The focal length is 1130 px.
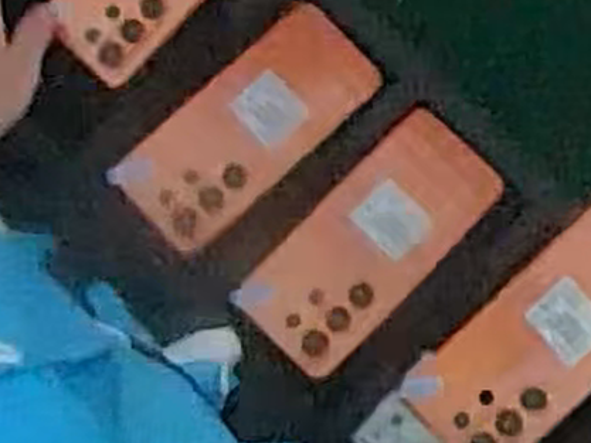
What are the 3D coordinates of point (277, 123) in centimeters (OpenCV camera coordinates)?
(-1.1, -6.2, 71.5)

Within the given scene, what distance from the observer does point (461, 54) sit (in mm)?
694

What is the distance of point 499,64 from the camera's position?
0.686 meters

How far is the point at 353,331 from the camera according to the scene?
27.07 inches

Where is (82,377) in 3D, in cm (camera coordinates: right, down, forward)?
(-7.6, 5.6, 41.9)

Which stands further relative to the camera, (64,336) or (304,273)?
(304,273)

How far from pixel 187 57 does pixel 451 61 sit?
0.169 m

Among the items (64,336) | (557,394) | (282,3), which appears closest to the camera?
(64,336)

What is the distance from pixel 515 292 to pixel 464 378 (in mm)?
60

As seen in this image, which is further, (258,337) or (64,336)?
(258,337)

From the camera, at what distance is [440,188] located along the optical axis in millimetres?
691

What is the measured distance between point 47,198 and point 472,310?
0.271 metres

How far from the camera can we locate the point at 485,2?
687mm

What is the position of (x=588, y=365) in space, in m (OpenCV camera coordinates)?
(0.171, 0.084, 0.649)

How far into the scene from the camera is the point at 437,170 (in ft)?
2.271

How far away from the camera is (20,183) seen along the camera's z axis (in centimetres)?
71.9

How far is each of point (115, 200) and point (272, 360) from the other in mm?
140

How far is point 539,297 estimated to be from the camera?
0.663 m

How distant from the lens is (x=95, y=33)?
28.84 inches

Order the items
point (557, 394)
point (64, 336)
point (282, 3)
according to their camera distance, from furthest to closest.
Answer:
point (282, 3), point (557, 394), point (64, 336)

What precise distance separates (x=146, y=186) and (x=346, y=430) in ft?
0.640

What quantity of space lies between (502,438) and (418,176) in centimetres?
16.5
